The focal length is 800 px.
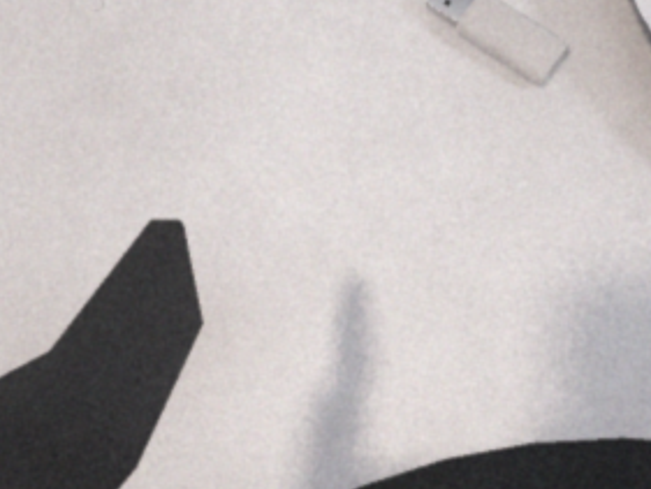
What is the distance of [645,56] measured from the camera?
8.48 inches

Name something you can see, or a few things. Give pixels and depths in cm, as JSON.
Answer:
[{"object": "USB stick", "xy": [499, 28], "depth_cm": 21.6}]

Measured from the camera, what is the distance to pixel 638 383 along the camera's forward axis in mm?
201

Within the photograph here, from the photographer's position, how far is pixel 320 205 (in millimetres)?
226

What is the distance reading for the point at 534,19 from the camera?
22.4 centimetres

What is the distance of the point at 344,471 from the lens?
0.212m

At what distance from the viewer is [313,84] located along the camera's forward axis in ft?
0.763

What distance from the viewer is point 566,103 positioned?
0.217m

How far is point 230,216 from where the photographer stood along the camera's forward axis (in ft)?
0.754
